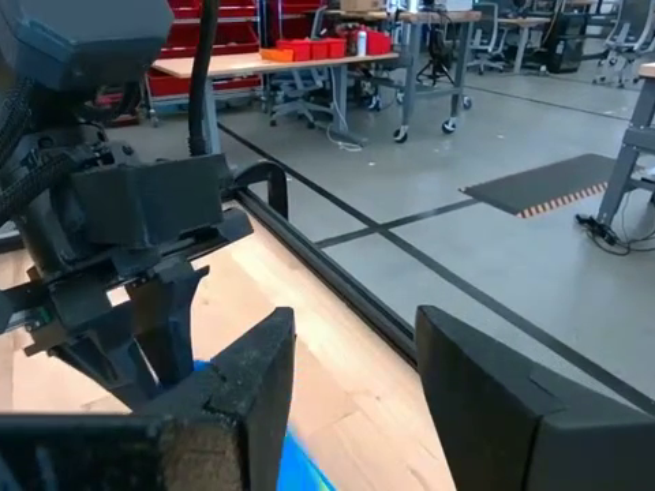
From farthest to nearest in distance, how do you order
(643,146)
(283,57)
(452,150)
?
(452,150)
(283,57)
(643,146)

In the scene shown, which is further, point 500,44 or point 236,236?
point 500,44

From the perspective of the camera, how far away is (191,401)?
0.196ft

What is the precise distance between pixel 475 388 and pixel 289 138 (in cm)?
366.3

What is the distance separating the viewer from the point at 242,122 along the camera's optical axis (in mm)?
4024

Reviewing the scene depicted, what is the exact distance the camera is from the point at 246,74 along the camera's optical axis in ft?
8.65

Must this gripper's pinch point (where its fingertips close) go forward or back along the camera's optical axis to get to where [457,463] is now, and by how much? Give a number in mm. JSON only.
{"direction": "back", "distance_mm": 27}

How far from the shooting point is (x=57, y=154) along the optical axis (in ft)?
0.59

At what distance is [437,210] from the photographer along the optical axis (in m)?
2.52

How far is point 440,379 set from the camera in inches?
3.53

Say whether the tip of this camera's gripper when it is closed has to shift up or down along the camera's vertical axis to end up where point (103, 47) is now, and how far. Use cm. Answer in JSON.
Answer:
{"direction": "up", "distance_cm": 8.9}

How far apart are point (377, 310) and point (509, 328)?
1430 mm

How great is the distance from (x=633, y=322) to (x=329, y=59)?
223.7 centimetres

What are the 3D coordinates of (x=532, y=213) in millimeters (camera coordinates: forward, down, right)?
(2532, -182, 1157)

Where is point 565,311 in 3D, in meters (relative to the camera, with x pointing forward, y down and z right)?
(1.771, 0.261, 0.938)

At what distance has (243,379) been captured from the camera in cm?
6.7

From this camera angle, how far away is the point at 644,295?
1.88 m

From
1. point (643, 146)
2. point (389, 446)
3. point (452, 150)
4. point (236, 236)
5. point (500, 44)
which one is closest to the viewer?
point (236, 236)

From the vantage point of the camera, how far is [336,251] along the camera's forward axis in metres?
2.11

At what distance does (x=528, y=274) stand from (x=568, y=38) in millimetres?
4627

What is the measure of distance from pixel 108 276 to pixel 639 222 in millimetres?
2871

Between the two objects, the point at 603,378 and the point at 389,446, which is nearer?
the point at 389,446

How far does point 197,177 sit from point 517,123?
4417mm

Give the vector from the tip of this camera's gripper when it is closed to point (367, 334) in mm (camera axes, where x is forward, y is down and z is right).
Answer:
(306, 65, 31)

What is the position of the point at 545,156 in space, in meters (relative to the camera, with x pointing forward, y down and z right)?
(3.334, -0.666, 1.615)

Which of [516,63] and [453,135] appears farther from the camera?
[516,63]

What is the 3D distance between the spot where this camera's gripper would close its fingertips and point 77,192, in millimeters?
137
